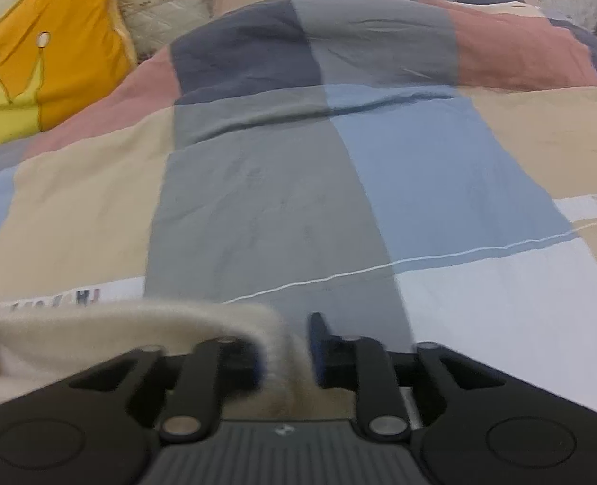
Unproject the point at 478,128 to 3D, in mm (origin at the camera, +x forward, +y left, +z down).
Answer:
(332, -195, -123)

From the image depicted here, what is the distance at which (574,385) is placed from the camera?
148mm

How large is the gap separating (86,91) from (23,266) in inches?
17.54

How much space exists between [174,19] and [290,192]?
0.646 metres

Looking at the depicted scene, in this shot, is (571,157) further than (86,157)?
No

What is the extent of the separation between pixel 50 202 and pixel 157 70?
0.836 feet

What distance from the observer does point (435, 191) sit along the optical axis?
27.0 centimetres

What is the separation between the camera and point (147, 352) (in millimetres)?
83

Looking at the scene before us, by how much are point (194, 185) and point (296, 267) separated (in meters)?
0.138

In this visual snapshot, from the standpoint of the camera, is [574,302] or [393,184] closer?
[574,302]

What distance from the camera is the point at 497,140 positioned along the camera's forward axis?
318 millimetres

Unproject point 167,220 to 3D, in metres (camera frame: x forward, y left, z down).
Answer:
(0.276, 0.108, -0.019)

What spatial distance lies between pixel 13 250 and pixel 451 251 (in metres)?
0.419

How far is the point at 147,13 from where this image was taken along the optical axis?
0.621 metres

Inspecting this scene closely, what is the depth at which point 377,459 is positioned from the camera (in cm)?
4.9

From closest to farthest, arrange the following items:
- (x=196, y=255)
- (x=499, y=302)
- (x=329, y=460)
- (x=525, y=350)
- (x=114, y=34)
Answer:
1. (x=329, y=460)
2. (x=525, y=350)
3. (x=499, y=302)
4. (x=196, y=255)
5. (x=114, y=34)

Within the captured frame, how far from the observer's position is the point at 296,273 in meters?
0.222

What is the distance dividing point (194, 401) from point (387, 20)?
1.631 ft

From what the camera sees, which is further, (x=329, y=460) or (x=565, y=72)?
(x=565, y=72)

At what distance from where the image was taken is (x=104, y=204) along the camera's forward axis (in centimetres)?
30.7

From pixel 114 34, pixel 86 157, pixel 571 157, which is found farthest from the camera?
pixel 114 34

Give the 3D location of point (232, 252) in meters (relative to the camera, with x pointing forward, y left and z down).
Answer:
(0.242, 0.046, 0.007)

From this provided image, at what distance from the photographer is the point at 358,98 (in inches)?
14.81
